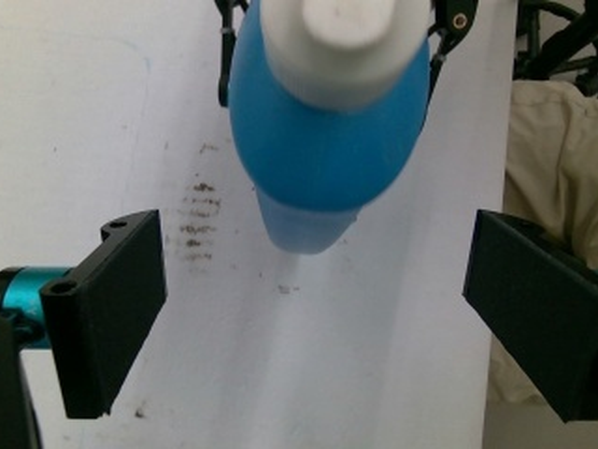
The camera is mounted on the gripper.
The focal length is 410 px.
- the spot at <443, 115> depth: 33.6 centimetres
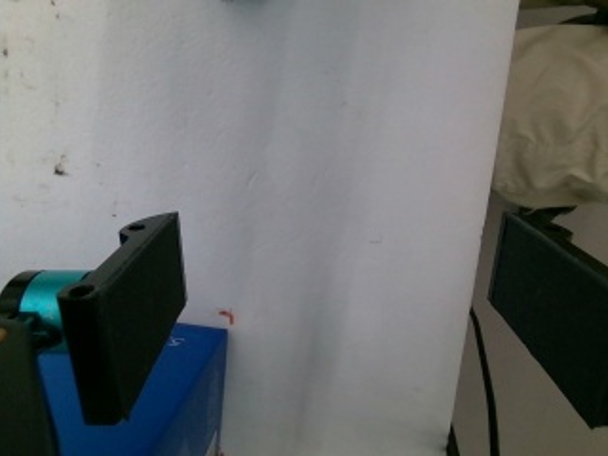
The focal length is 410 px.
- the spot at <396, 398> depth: 24.8 centimetres
